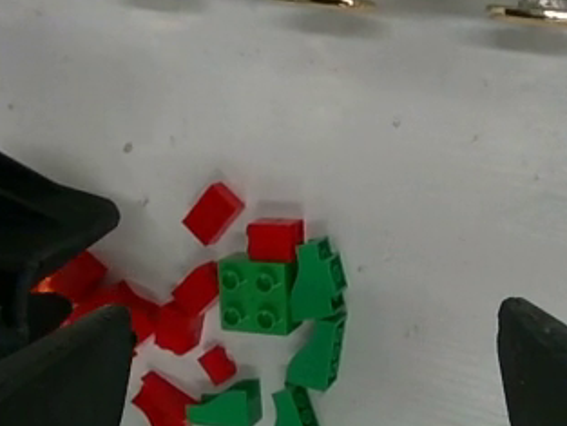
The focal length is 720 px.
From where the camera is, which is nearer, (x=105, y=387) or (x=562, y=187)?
(x=105, y=387)

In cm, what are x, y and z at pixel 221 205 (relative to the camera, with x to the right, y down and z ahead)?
(-2.6, -0.3, 31.6)

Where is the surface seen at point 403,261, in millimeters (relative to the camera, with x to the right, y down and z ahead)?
(50, 20, 297)

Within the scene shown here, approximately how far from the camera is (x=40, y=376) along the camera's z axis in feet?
0.348

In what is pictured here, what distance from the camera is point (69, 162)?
35.7 centimetres

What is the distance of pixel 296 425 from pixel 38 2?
231mm

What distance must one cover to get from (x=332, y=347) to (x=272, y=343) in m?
0.036

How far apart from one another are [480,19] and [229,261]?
5.60 inches

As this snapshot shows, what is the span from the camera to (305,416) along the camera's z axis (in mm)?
317

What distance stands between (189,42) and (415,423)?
194 millimetres

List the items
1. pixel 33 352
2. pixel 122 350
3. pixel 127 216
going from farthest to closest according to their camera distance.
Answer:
pixel 127 216
pixel 122 350
pixel 33 352

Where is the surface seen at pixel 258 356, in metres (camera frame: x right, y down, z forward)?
(-0.011, 0.066, 0.331)

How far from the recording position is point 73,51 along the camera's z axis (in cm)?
34.7

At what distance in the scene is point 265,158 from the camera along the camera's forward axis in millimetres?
315

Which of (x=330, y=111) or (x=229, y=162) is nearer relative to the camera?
(x=330, y=111)

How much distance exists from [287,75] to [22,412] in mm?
226

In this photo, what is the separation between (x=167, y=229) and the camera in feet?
1.119

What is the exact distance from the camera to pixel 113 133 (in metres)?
0.345

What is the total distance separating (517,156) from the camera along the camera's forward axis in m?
0.272

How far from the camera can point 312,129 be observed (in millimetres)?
305

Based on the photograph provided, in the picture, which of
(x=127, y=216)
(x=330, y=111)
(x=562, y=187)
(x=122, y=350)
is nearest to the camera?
(x=122, y=350)

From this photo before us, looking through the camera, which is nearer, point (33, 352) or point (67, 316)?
point (33, 352)

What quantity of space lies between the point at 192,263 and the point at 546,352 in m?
0.242
